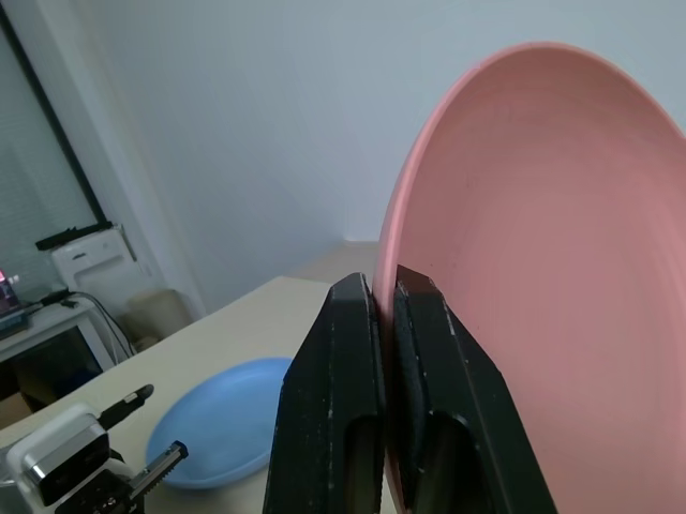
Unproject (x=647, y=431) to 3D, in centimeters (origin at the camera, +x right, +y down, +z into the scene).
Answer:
(11.0, 6.2, 14.8)

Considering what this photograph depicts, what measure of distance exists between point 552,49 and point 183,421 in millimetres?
494

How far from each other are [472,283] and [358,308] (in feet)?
0.212

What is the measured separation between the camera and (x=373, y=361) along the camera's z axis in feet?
0.213

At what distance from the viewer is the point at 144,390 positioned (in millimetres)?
308

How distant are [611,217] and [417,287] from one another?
0.133m

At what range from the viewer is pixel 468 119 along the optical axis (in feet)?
0.406

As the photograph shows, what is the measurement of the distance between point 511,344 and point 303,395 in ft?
0.296

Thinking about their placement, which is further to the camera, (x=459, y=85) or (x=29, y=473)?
(x=29, y=473)

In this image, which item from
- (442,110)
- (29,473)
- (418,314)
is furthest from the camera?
(29,473)

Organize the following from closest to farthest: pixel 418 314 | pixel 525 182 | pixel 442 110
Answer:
pixel 418 314, pixel 442 110, pixel 525 182

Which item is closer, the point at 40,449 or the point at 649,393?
the point at 649,393

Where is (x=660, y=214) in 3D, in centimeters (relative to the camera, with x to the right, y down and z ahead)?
(13.4, -1.7, 17.3)

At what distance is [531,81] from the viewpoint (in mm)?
137

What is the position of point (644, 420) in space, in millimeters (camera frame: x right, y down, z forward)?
(110, 59, 149)

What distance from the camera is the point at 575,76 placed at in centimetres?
14.5

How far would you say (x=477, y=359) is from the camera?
66mm

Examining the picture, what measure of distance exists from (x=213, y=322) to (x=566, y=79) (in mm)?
733

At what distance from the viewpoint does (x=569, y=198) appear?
15.9 centimetres

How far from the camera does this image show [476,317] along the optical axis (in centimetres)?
12.5

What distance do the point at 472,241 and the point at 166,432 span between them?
443 mm

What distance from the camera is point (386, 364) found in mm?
77

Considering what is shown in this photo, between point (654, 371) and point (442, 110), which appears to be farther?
point (654, 371)
